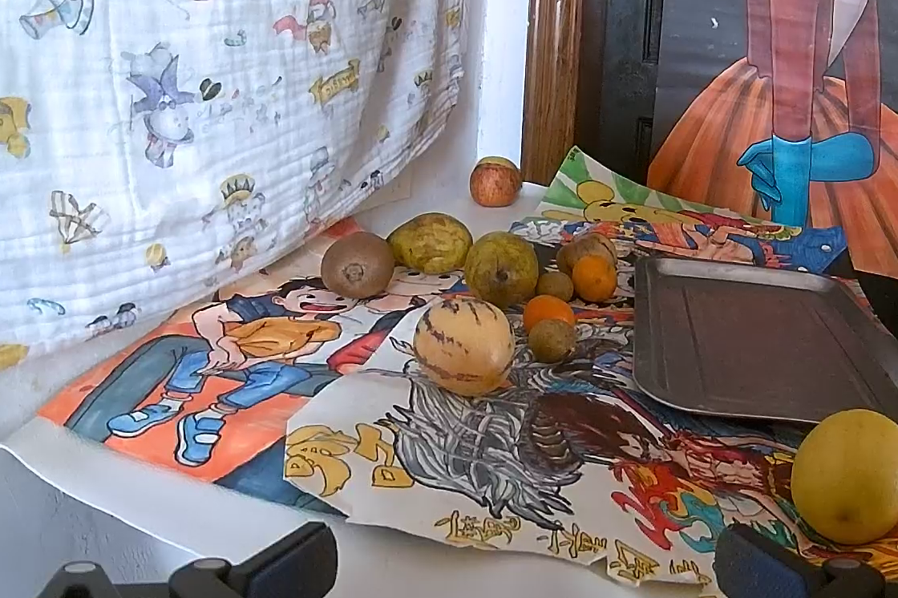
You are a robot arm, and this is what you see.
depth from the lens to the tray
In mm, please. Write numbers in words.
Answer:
three hundred ninety-eight millimetres
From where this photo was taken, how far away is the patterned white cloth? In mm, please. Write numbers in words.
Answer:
two hundred twenty-three millimetres
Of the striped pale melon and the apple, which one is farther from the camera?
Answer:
the apple
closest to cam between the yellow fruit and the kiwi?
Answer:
the yellow fruit
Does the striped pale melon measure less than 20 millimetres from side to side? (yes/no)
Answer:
no
